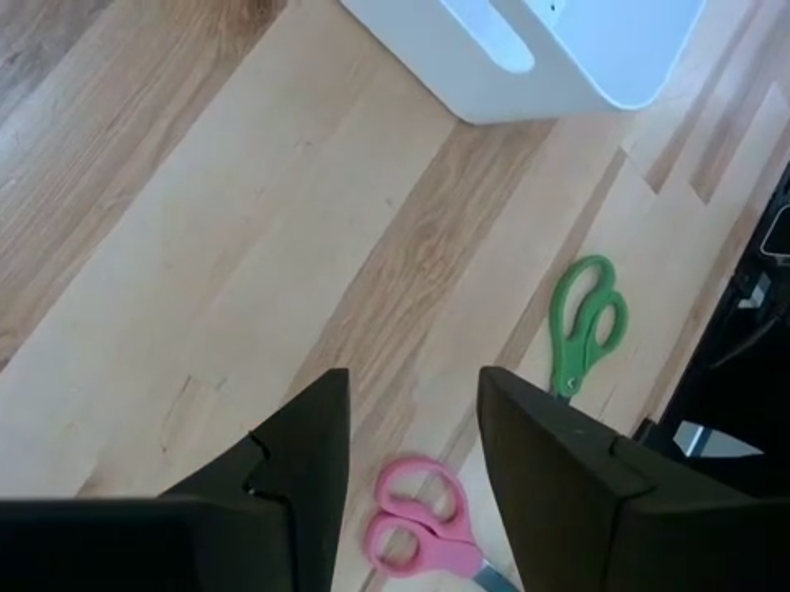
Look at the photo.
**Poking the green scissors located at (580, 351) so it drifts away from the pink scissors located at (448, 551): right or left side, as the camera sees it?**
left

**Which way would you flick the green scissors located at (580, 351), right or left from the camera's view, to shrink its gap to the pink scissors located at (448, 551)?**
left

